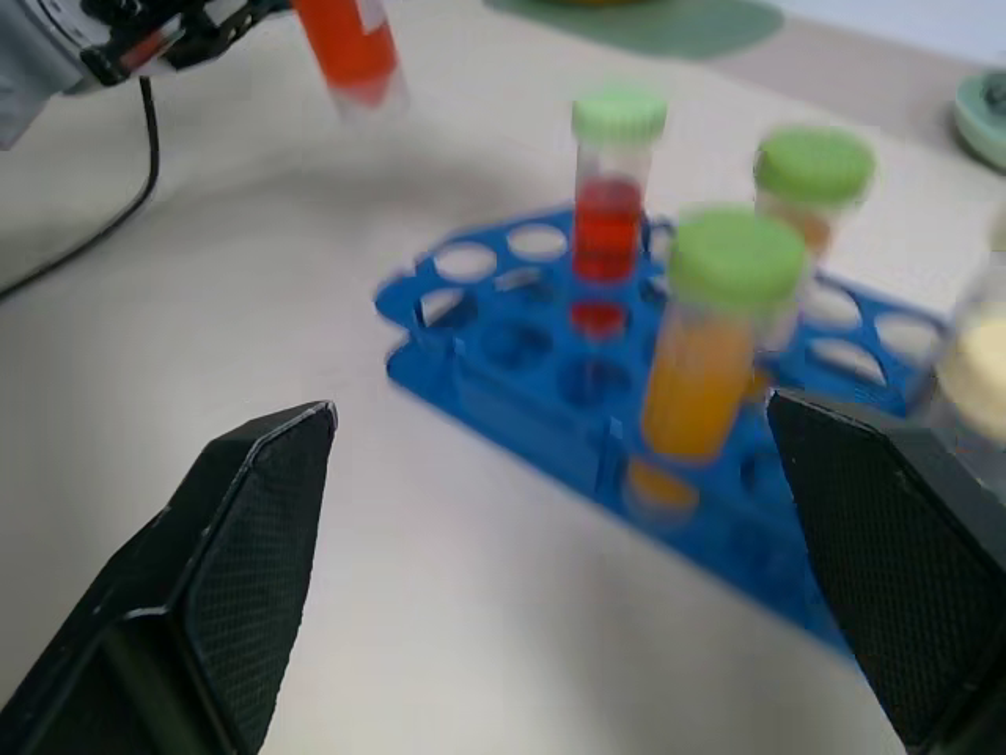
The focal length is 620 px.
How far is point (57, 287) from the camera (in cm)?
33.9
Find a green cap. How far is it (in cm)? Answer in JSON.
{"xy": [808, 164], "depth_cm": 19.0}
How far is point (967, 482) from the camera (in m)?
0.07
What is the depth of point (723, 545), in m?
0.22
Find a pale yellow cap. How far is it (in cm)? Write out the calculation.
Pixel: (972, 368)
Endpoints: (970, 324), (970, 425)
Apparent size = 425 - 324 = 101 px
Physical size: about 2.2 cm
Distance from the camera = focal length * physical size / apparent size = 620 * 2.2 / 101 = 13.5 cm
